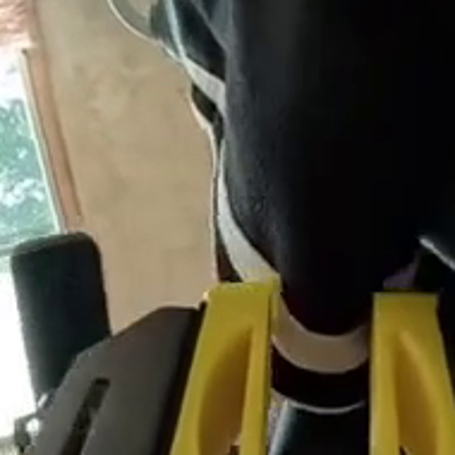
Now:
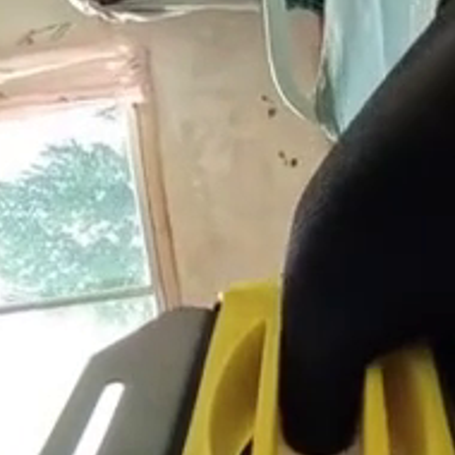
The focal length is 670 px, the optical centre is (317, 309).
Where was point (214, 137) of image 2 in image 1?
[109, 77]
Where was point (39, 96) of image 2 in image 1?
out of view
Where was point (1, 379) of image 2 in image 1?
out of view
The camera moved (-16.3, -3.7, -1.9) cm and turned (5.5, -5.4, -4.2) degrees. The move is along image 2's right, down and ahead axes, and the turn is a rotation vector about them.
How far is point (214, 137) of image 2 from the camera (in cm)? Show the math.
Match in image 1: (109, 77)
Lens distortion: too large to triangulate
Depth by eye: about 411.5 cm
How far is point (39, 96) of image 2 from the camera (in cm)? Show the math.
Match in image 1: out of view, so can't triangulate
Depth by eye: about 367.5 cm
